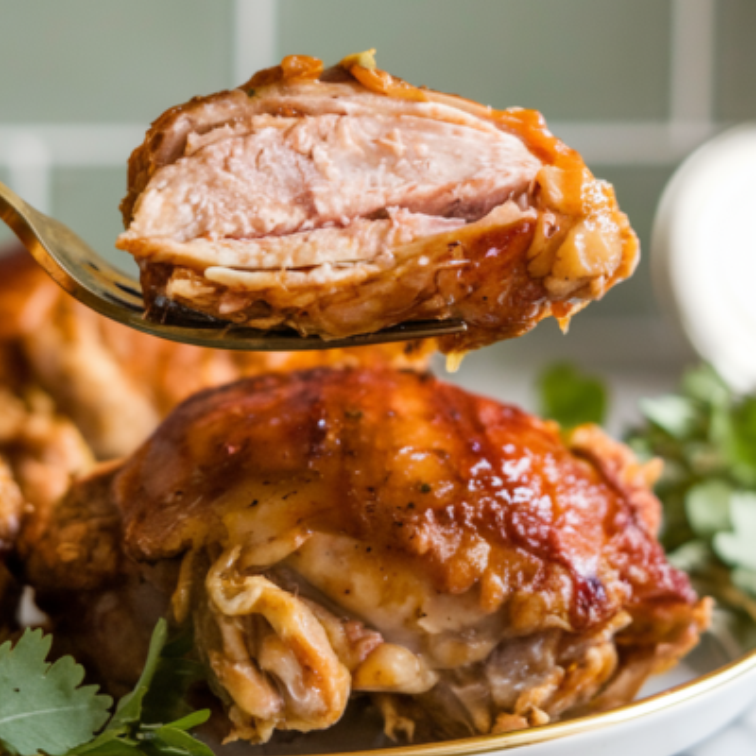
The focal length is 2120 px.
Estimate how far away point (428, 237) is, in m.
0.358
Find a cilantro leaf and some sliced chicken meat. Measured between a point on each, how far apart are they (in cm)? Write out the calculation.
Cilantro leaf: pixel (29, 698), depth ≈ 35.2 cm
Sliced chicken meat: pixel (367, 210), depth ≈ 36.4 cm
Difference across the image ≈ 9.9 cm
Depth difference = 36.4 − 35.2 = 1.2 cm
Total distance = √(difference across the image² + depth difference²) = √(9.9² + 1.2²) = 10.0 cm
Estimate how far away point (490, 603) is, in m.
0.370
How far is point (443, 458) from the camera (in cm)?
38.4
